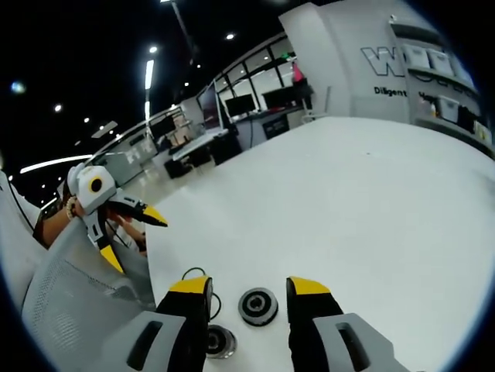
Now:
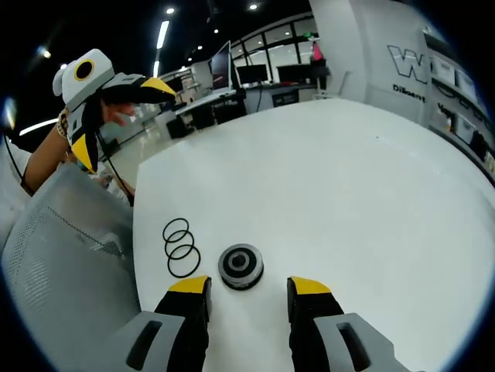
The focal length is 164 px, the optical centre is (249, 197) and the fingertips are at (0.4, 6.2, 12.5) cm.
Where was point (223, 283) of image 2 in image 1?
[244, 321]
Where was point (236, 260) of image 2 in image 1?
[253, 303]
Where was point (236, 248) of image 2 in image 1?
[252, 292]
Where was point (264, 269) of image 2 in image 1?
[279, 307]
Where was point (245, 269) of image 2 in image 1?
[262, 309]
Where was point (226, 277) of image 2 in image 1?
[246, 317]
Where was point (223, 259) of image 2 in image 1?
[242, 302]
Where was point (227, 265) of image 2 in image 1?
[245, 307]
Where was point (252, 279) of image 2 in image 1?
[269, 316]
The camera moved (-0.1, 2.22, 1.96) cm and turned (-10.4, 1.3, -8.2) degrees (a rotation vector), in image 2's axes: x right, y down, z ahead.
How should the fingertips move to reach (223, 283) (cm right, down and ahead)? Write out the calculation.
In image 1: (244, 321)
Lens distortion: too large to triangulate
Depth by eye ~ 14.3 cm
Right of the camera ~ -2.5 cm
Down from the camera ~ 8.4 cm
From the fingertips = (right, down, depth) - fingertips = (-2.5, 8.4, 14.3) - (0.4, 6.2, 12.5) = (-2.9, 2.2, 1.8) cm
Would the fingertips close on that exact spot? no
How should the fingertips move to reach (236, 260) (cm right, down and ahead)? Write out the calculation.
In image 1: (253, 303)
Lens distortion: too large to triangulate
Depth by eye ~ 13.9 cm
Right of the camera ~ -1.2 cm
Down from the camera ~ 5.7 cm
From the fingertips = (right, down, depth) - fingertips = (-1.2, 5.7, 13.9) - (0.4, 6.2, 12.5) = (-1.6, -0.5, 1.4) cm
Would the fingertips close on that exact spot? maybe
